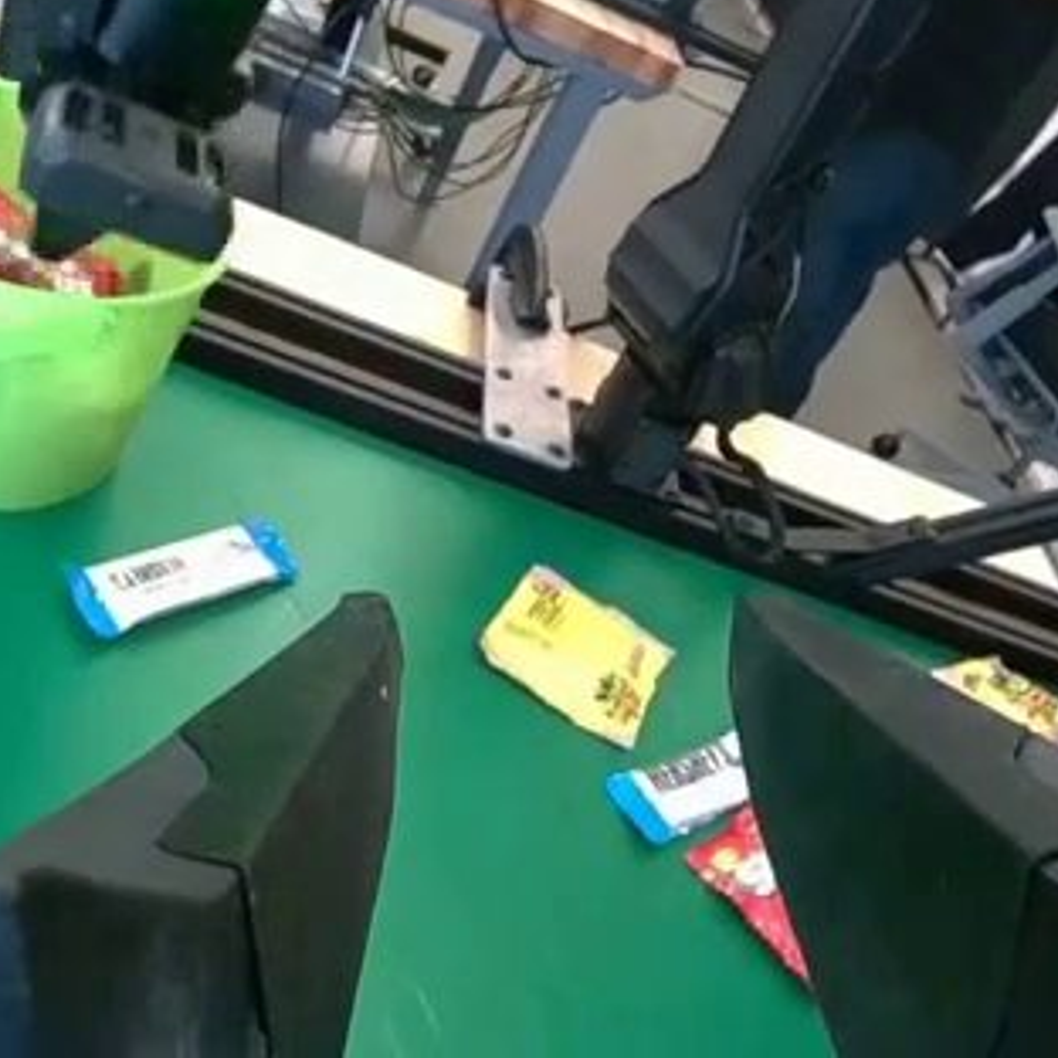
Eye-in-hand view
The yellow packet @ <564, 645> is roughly 76 mm across.
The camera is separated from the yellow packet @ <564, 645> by 493 mm.
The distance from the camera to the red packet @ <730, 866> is 433 mm.
